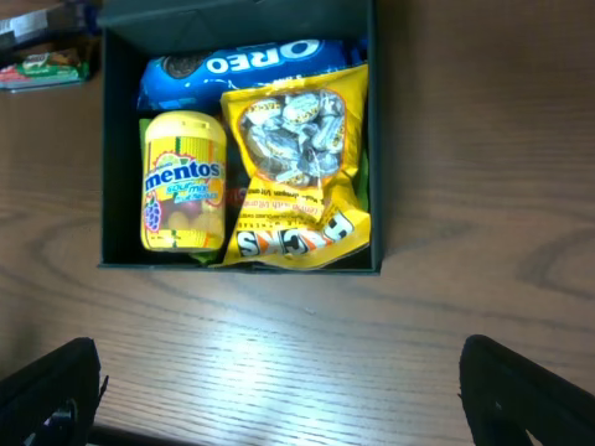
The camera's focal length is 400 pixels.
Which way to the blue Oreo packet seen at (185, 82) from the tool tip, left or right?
left

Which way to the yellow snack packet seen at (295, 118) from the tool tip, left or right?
right

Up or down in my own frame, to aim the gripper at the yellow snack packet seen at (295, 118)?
up

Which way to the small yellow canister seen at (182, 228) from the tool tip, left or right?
left

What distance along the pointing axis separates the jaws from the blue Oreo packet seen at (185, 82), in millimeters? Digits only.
260

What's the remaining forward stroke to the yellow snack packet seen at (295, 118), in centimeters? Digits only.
20.8

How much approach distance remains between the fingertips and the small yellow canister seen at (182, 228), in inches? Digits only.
6.2

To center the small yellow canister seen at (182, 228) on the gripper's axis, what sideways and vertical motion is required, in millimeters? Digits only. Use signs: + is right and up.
[-59, -39]

